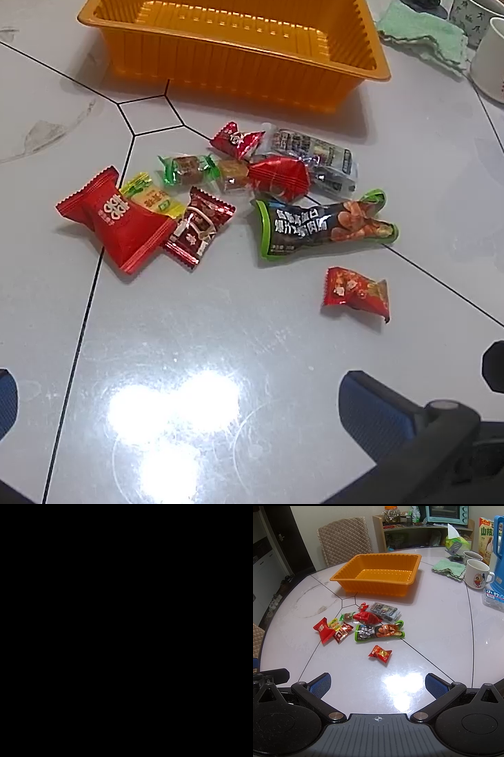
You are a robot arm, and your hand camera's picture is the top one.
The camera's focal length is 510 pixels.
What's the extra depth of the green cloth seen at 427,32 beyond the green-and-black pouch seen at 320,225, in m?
0.237 metres

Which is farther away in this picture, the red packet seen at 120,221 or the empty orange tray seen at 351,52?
the empty orange tray

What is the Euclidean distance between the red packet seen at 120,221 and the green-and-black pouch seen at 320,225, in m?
0.137 metres

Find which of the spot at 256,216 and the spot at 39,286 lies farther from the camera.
the spot at 256,216

